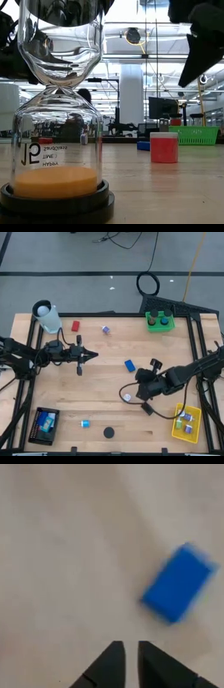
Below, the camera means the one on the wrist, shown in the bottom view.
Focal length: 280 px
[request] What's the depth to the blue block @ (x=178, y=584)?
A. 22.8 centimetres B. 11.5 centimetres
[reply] A
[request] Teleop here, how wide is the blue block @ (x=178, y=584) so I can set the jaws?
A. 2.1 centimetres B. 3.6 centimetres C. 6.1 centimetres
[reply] B
